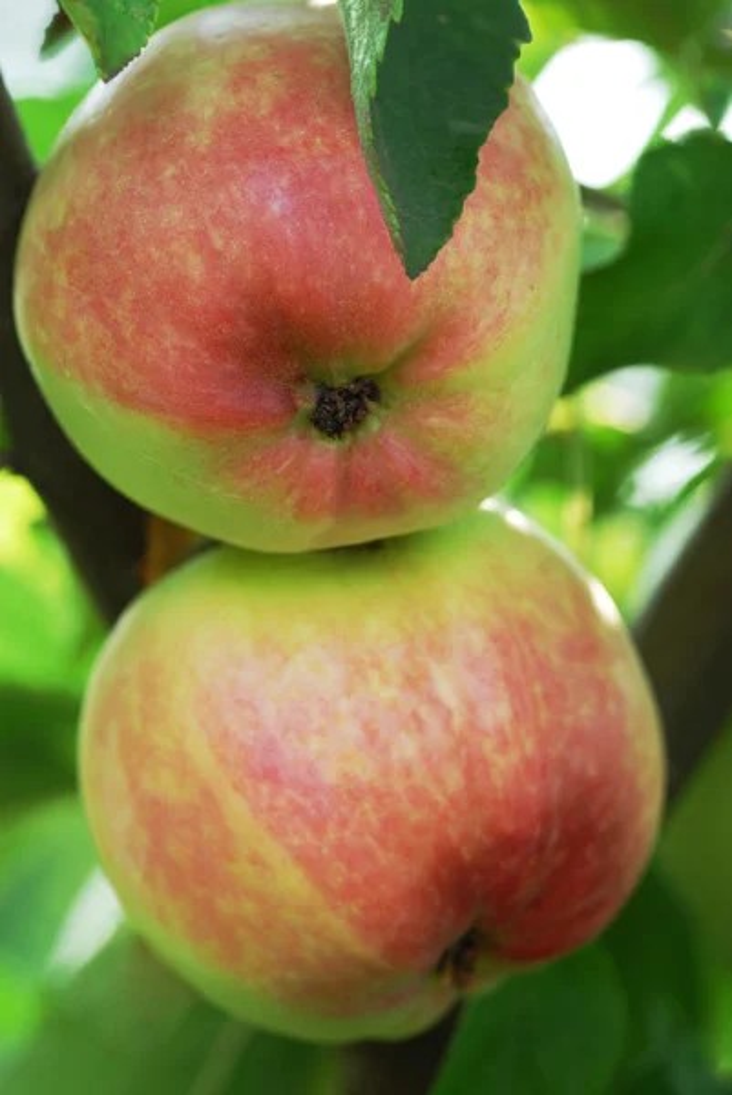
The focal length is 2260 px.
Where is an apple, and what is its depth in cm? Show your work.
Position in the image: (371, 772)
Edges: (92, 827), (656, 718)
Span in pixels = √((656 - 92)² + (827 - 718)²) = 574 px
Real span ≈ 7.4 cm
Distance from the camera = focal length × real span / span in pixels = 2260 × 7.4 / 574 = 29.1 cm
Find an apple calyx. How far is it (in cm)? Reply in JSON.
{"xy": [344, 406], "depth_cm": 27.7}
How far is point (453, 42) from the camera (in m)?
0.241
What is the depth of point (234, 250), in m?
0.260
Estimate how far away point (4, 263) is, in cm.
29.6
